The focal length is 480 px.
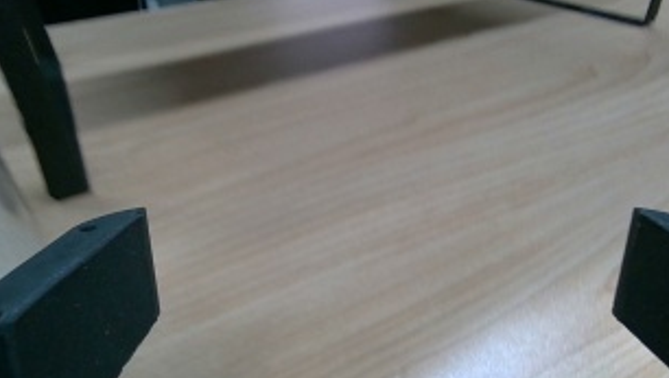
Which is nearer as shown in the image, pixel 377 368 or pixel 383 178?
pixel 377 368

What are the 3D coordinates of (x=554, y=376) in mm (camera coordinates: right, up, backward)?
(72, -62, -153)

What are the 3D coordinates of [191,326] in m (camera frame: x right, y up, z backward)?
(-0.053, -0.051, -0.176)

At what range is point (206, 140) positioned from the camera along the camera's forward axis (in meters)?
0.296

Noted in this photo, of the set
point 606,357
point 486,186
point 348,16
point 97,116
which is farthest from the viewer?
point 348,16

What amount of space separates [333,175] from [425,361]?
12.2cm

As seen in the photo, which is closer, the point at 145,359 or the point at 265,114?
the point at 145,359

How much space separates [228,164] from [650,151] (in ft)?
0.782

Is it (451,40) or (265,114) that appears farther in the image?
(451,40)

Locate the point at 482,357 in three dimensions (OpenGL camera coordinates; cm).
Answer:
(5.0, -5.7, -16.0)

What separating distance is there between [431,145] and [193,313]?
16.7 cm

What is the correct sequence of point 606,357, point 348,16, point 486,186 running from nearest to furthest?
point 606,357 → point 486,186 → point 348,16

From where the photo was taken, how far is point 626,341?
16.3 cm

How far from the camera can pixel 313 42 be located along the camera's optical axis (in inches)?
17.74

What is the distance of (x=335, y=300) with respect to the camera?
184 mm

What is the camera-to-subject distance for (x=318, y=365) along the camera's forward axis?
160 millimetres

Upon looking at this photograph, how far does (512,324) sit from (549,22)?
0.397 m

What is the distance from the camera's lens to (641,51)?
0.395 metres

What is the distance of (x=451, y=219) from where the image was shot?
22.2cm

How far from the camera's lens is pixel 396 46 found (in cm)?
42.9

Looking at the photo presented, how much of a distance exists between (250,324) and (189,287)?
3.4cm

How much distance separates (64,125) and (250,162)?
0.317 feet

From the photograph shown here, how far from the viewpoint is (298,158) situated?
10.83 inches
